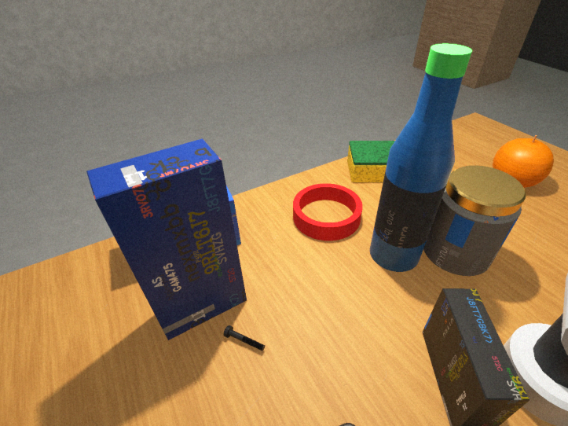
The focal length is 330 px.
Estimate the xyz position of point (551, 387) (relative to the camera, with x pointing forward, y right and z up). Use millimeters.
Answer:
(247, 207, -135)

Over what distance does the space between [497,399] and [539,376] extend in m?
0.078

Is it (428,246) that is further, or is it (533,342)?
(428,246)

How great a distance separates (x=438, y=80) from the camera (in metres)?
0.259

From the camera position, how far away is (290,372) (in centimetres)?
29.9

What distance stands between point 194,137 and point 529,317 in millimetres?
2227

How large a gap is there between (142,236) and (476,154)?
0.561 metres

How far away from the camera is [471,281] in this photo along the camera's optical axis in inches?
14.49

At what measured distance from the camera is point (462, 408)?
0.241 m

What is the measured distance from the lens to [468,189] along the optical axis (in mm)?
326

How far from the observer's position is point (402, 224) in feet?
1.105

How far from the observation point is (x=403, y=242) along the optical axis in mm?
351

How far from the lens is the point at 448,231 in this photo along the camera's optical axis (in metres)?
0.346

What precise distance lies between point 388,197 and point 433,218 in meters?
0.054

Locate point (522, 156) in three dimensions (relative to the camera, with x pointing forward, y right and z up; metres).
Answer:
(0.457, 0.333, 0.080)

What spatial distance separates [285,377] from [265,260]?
0.142m

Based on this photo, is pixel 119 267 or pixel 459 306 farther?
pixel 119 267

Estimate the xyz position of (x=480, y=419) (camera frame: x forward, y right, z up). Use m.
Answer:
(0.233, 0.142, -0.149)

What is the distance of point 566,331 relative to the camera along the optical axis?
0.211 metres

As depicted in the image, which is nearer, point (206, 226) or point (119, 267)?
point (206, 226)

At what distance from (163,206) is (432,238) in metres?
0.291
